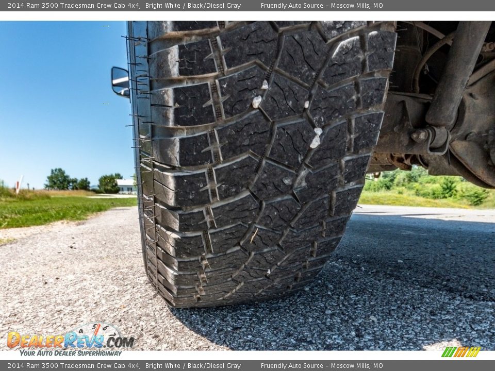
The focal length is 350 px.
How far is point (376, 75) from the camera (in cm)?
40.7
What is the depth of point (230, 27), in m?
0.356
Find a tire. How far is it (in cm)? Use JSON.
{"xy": [251, 149], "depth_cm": 38.1}
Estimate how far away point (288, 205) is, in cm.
42.0
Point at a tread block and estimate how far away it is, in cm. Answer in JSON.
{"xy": [181, 62], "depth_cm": 35.6}
